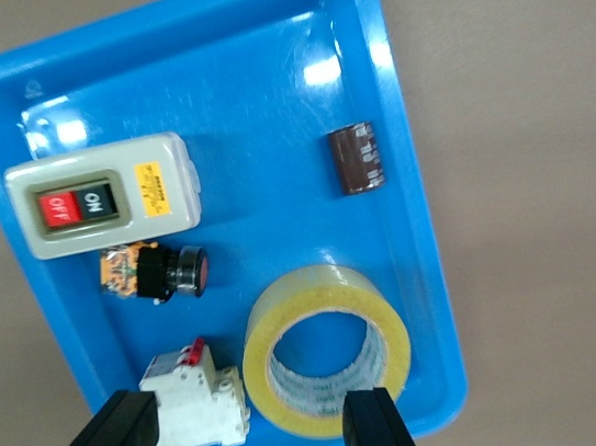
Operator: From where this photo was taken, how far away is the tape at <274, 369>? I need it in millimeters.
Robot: 309 mm
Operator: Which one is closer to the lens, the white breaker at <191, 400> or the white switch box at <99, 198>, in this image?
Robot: the white switch box
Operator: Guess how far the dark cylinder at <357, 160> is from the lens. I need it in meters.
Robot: 0.268 m
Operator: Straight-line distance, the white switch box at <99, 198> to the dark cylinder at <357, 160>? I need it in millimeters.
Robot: 156 mm
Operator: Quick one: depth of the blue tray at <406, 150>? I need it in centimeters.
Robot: 26.5 cm
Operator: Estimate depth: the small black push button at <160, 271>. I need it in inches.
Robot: 11.0 in
